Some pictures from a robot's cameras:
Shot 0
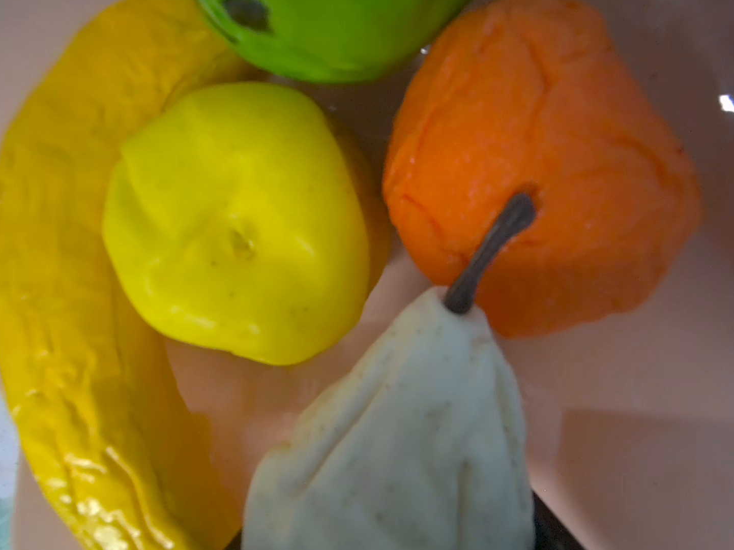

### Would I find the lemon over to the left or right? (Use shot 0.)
left

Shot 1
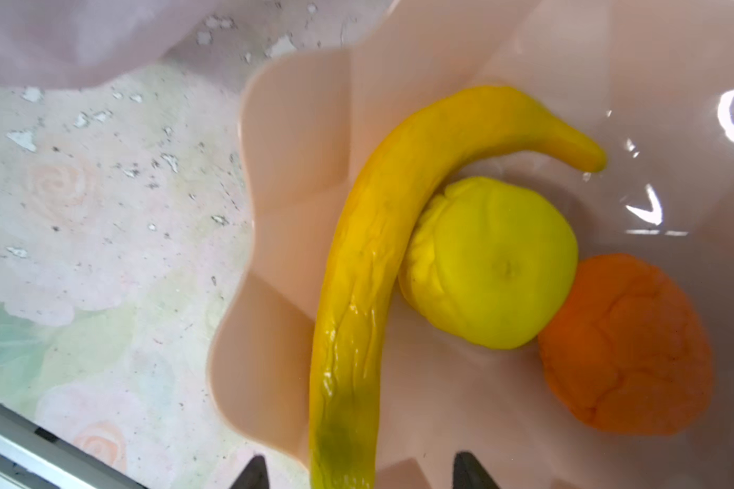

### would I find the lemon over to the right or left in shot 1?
right

